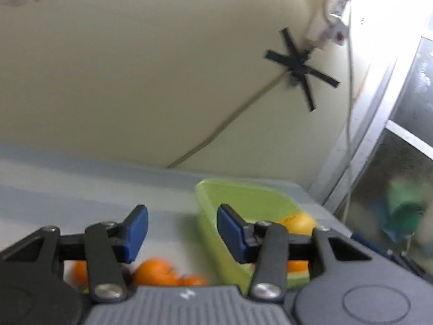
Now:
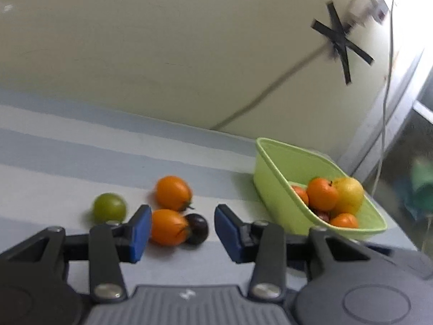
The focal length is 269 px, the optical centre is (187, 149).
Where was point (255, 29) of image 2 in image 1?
[203, 66]
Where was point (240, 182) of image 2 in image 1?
[183, 224]
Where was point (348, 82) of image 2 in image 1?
[312, 108]
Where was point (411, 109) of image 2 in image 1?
[384, 128]
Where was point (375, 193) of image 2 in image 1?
[347, 219]
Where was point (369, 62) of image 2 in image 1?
[335, 85]
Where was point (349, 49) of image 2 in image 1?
[309, 75]
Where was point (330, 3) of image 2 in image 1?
[284, 30]
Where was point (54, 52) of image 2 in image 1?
[10, 101]
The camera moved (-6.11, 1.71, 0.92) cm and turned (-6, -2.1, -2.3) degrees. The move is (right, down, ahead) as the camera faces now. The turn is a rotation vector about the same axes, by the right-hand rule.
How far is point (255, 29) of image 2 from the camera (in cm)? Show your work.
In image 1: (203, 66)
Lens distortion: too large to triangulate
Depth: about 38.6 cm
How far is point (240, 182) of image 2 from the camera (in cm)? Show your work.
In image 1: (183, 224)
Lens distortion: small
Without the rotation = (183, 224) rotated by (6, 2.1, 2.3) degrees = (190, 194)
Disparity in x = 190 - 240 = -50 px
Pixels from centre = 190 - 187 = 3 px
Depth = (focal length * move right - pixels from centre * move ahead) / disparity = (269 * (-6.11) - 3 * 0.92) / (-50) = (-1643.59 - 2.76) / (-50) = -1646.35 / (-50) = 32.9 cm
